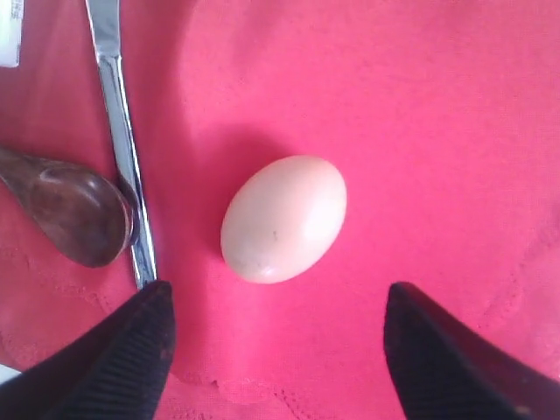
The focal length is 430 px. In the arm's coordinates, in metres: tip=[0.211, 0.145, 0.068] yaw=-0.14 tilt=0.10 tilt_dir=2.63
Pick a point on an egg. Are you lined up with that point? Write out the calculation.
Egg: at (284, 216)
Spot straight below the gripper: (291, 250)
Gap right in the image ≈ -0.003 m
Gap up in the image ≈ 0.013 m
Image right, in the arm's axes = (cos(yaw), sin(yaw)) = (cos(-0.14), sin(-0.14)) = (0.990, -0.140)
Image up, in the arm's axes = (-sin(yaw), cos(yaw)) = (0.140, 0.990)
Move = gap right × image right + gap up × image up = -0.003 × (0.990, -0.140) + 0.013 × (0.140, 0.990) = (-0.001, 0.013) m
Target = tip + move = (0.211, 0.145) + (-0.001, 0.013) = (0.210, 0.158) m
Length of the move = √((-0.001)² + 0.013²) = 0.013 m
Lined up (within 0.02 m)? 0.013 < 0.02, so yes
